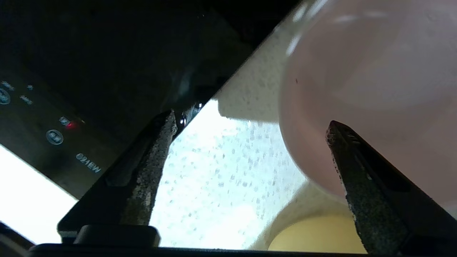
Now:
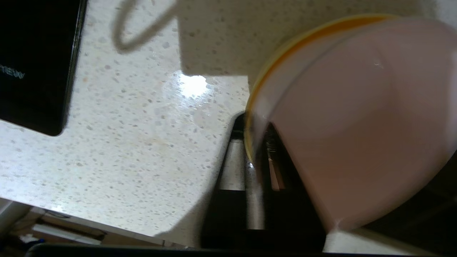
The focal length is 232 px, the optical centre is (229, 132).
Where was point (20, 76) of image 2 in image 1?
[96, 169]
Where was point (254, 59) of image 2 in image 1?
[290, 216]
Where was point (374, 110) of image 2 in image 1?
out of view
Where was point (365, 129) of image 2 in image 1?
out of view
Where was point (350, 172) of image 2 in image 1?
out of view
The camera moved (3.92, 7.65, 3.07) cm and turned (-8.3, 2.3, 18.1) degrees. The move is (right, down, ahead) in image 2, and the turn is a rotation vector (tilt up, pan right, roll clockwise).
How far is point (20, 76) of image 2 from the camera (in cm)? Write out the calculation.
Match in image 1: (96, 169)
Lens distortion: small
With the camera's turn undone = (96, 169) rotated by (8.3, -2.3, -18.1) degrees = (100, 177)
Shift in y = 177 - 76 = 101 px
Pixels from centre = 177 - 132 = 45 px
Depth = (focal length * move down - pixels from centre * move ahead) / shift = (232 * 7.65 - 45 * 3.07) / 101 = (1774.8 - 138.15) / 101 = 1636.65 / 101 = 16.2 cm
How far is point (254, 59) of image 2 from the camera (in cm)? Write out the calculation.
Match in image 1: (290, 216)
Lens distortion: small
With the camera's turn undone = (290, 216) rotated by (8.3, -2.3, -18.1) degrees = (295, 159)
Shift in y = 159 - 59 = 100 px
Pixels from centre = 159 - 132 = 27 px
Depth = (focal length * move down - pixels from centre * move ahead) / shift = (232 * 7.65 - 27 * 3.07) / 100 = (1774.8 - 82.89) / 100 = 1691.91 / 100 = 16.9 cm
